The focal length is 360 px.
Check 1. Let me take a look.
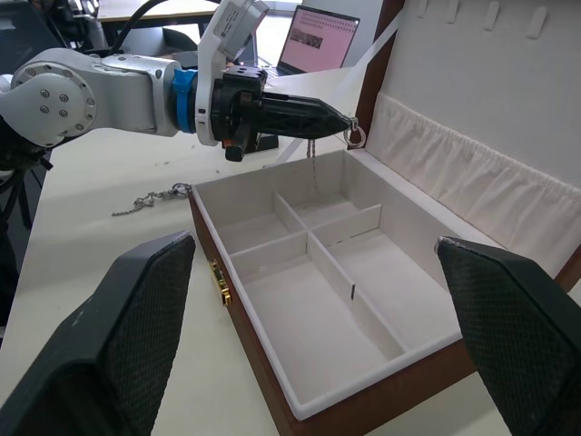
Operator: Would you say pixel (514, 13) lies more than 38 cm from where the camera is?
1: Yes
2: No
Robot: 2: No
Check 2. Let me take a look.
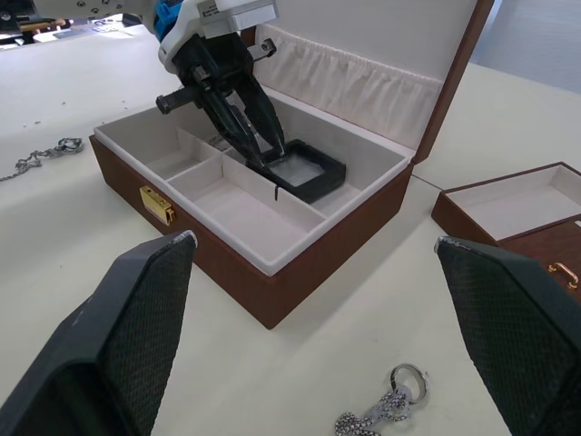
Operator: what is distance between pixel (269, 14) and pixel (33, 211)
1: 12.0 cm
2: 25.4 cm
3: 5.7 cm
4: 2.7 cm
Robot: 2: 25.4 cm
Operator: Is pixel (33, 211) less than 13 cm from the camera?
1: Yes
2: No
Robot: 2: No
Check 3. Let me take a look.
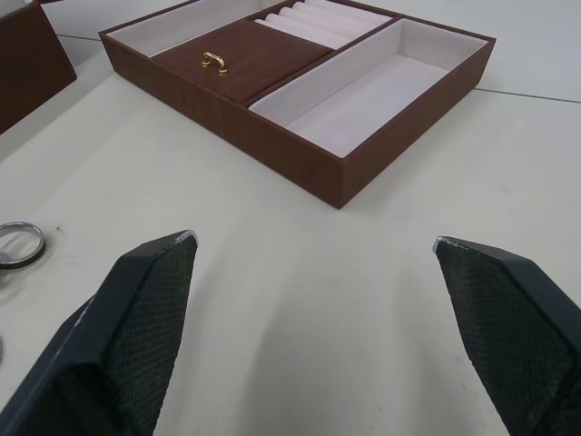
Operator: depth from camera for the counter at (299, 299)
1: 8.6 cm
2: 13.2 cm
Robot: 2: 13.2 cm
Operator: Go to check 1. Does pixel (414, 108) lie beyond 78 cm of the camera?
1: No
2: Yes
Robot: 1: No
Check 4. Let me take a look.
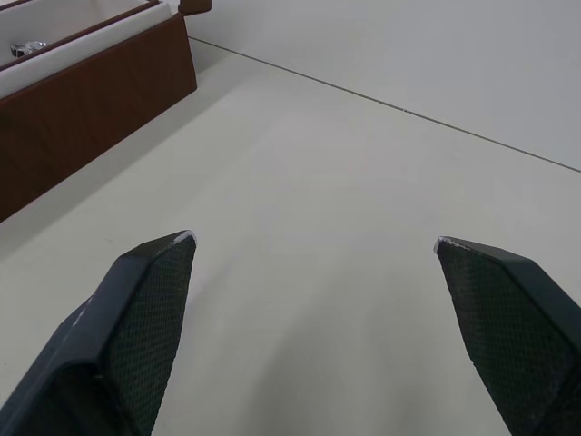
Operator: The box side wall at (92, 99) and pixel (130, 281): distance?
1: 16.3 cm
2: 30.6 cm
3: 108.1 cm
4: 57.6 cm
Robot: 1: 16.3 cm
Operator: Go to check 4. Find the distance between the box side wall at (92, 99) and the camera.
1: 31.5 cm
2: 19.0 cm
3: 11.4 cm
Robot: 2: 19.0 cm
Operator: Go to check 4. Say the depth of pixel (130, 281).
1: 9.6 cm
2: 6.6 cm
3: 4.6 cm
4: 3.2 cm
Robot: 2: 6.6 cm
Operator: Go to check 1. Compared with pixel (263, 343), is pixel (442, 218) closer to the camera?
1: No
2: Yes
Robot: 1: No
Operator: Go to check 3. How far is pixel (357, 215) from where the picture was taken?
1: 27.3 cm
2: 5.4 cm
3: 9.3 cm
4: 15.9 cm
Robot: 4: 15.9 cm
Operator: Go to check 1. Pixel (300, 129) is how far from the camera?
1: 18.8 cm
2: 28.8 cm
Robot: 2: 28.8 cm
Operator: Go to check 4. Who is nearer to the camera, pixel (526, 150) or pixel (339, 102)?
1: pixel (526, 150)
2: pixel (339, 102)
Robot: 1: pixel (526, 150)
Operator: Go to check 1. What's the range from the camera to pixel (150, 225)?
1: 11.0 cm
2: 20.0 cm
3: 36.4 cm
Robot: 3: 36.4 cm
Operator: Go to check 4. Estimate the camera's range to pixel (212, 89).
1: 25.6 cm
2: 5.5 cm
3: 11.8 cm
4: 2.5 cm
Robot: 1: 25.6 cm
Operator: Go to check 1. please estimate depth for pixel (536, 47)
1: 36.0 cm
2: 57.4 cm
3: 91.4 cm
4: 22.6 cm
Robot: 4: 22.6 cm
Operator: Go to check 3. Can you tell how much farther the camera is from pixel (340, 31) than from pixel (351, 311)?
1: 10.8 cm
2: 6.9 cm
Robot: 1: 10.8 cm
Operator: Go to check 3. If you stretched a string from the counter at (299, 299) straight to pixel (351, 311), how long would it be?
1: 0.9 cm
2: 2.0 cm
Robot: 2: 2.0 cm
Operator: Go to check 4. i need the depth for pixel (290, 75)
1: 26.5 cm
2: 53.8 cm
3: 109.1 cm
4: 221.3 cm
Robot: 1: 26.5 cm
